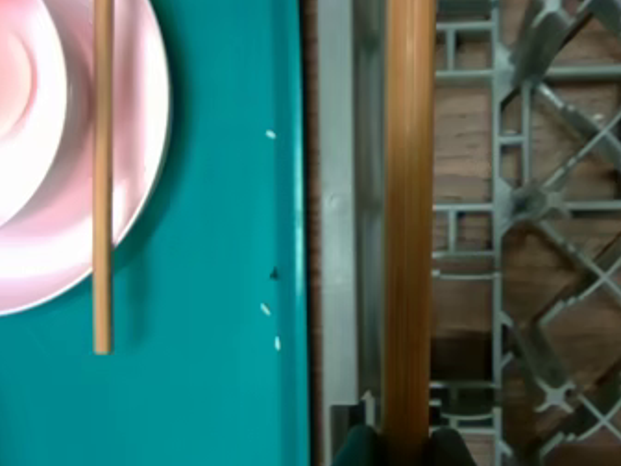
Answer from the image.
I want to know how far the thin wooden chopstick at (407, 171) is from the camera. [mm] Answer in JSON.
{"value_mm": 78}
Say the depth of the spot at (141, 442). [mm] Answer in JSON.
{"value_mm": 285}
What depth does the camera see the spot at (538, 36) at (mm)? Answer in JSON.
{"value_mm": 160}
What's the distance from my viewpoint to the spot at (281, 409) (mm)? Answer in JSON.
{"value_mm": 267}
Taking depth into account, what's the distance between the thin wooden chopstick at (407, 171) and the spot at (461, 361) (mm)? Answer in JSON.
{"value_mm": 186}
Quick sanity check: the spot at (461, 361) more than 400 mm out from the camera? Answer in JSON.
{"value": false}
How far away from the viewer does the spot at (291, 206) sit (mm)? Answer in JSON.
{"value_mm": 263}
